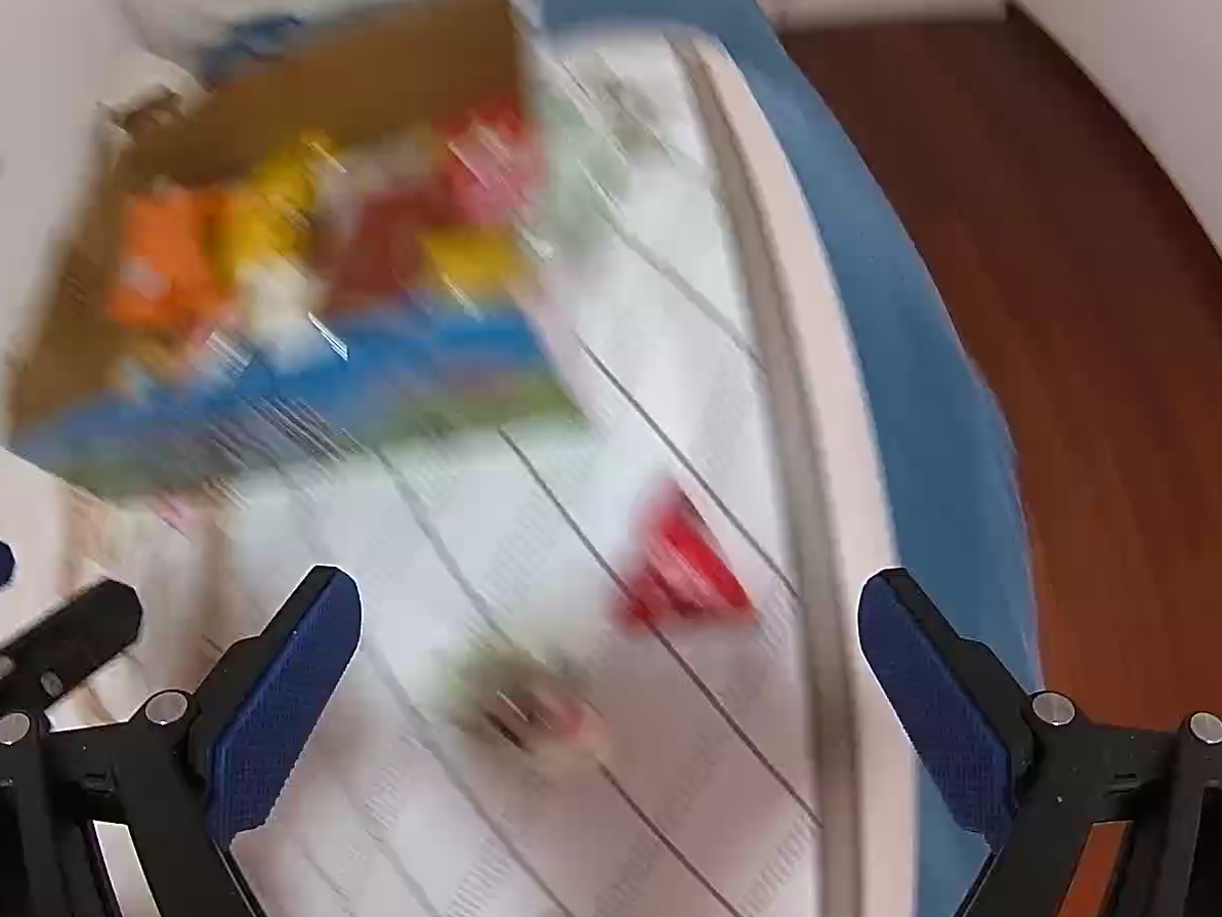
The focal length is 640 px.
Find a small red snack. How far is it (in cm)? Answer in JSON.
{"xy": [682, 579], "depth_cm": 23.0}
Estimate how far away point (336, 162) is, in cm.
35.5
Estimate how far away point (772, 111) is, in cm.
35.2
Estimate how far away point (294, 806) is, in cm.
21.6
